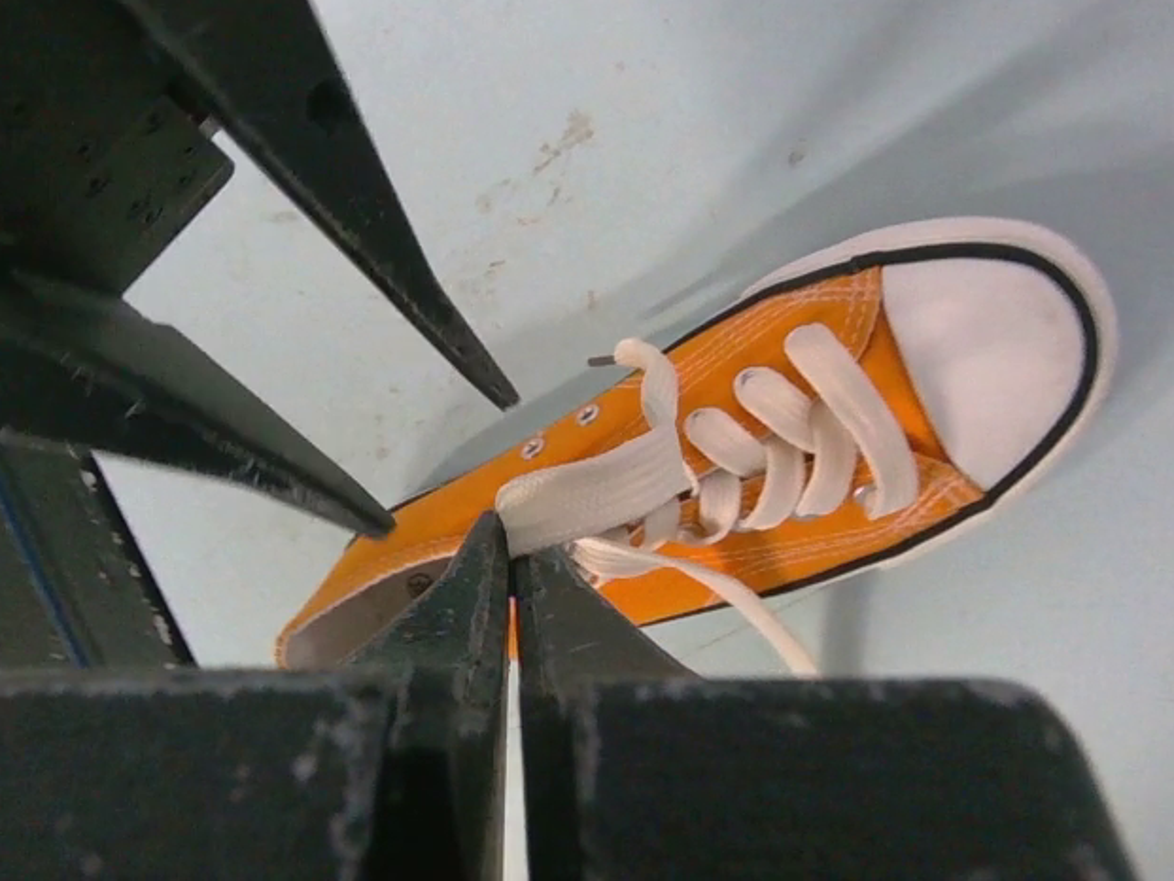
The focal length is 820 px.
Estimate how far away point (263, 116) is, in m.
0.116
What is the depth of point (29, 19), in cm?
10.0
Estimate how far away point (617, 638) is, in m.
0.088
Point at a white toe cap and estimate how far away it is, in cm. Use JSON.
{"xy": [984, 318], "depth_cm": 19.5}
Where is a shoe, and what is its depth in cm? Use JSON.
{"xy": [811, 441], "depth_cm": 20.6}
